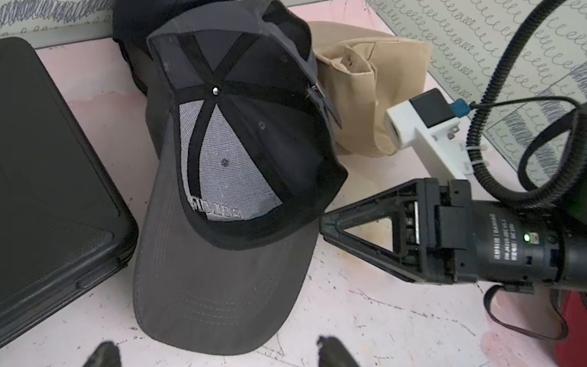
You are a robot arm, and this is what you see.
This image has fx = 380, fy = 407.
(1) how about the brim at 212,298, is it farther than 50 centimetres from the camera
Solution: no
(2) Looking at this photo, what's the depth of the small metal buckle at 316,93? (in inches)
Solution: I'd estimate 12.2 inches.
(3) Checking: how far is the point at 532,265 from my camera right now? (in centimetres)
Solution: The depth is 28.5 centimetres.
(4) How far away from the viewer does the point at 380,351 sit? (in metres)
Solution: Looks like 0.382 metres.
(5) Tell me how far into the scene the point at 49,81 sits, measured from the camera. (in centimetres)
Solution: Somewhere near 25.1 centimetres.
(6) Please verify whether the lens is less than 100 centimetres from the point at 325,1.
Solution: yes
